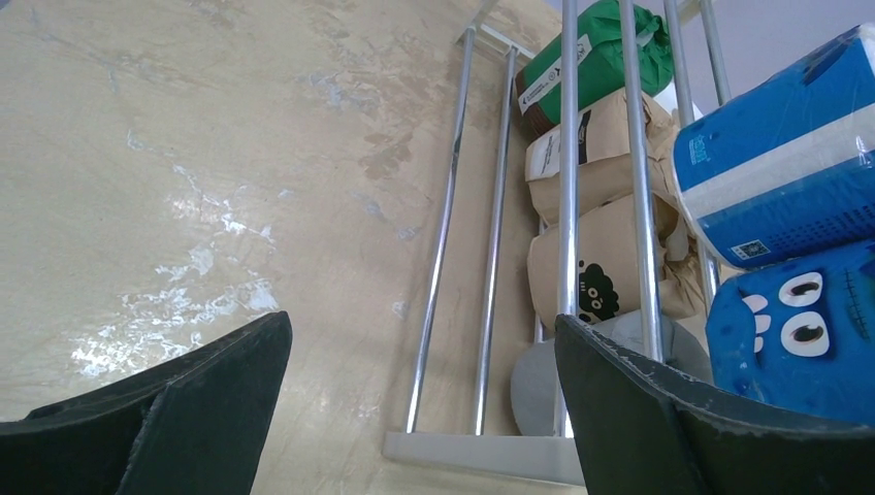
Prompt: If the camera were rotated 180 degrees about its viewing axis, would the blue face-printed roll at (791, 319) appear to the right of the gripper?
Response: no

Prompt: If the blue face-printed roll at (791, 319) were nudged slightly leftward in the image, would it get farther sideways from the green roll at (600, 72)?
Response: no

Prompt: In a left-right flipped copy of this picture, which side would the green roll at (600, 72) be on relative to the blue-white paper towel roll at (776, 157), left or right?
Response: right

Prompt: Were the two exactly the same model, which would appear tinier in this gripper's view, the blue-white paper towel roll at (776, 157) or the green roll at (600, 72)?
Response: the green roll

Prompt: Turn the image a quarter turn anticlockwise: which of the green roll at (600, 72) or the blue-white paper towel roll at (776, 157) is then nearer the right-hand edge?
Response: the blue-white paper towel roll

